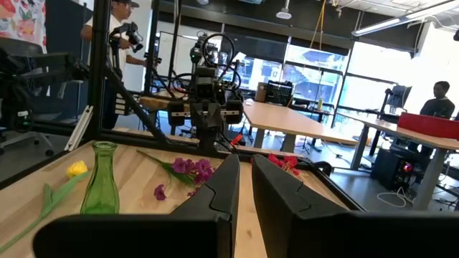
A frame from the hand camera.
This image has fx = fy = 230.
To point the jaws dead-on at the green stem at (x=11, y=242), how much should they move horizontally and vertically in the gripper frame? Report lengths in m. left: 0.298 / down: 0.197
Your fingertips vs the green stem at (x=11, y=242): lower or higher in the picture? higher
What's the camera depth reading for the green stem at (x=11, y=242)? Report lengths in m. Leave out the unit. 0.308
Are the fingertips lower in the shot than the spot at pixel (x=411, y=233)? no
